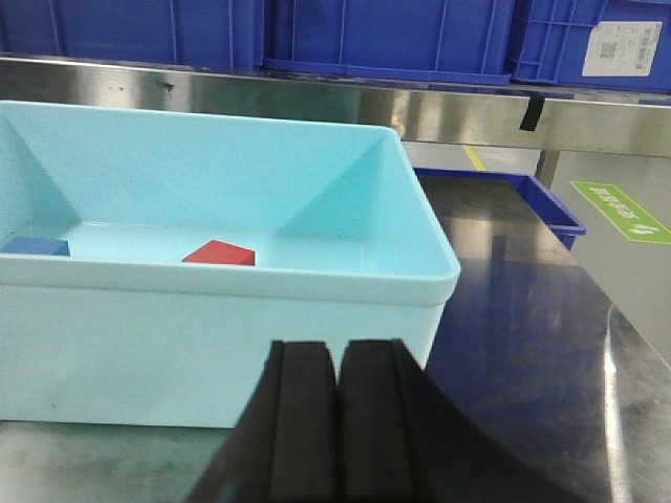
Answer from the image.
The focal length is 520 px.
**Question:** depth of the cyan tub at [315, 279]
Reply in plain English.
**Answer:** Roughly 221 millimetres.

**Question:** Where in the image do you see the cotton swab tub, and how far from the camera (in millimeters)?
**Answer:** I can't spot any cotton swab tub.

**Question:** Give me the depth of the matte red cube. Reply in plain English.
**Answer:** Estimated at 340 millimetres.

